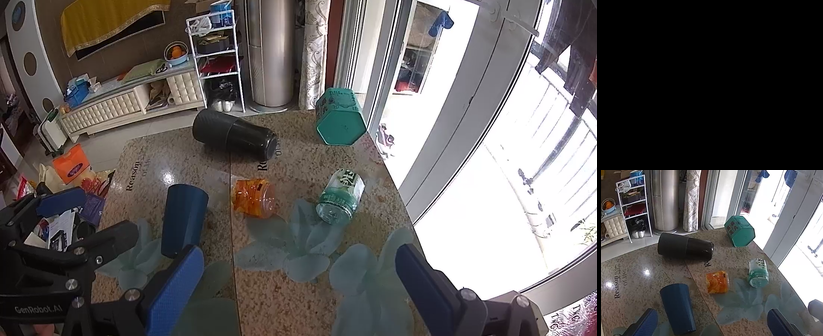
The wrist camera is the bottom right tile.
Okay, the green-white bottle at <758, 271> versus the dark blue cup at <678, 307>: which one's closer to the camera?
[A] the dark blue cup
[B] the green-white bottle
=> A
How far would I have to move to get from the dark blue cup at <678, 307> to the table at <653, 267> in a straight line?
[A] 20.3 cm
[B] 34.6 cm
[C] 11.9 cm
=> A
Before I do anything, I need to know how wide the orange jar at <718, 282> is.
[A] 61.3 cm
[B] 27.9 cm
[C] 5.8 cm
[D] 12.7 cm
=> C
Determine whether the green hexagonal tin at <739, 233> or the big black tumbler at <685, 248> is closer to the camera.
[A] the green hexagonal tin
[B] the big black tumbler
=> B
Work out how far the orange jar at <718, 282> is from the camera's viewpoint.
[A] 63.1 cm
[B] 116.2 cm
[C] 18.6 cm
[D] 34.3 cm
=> D
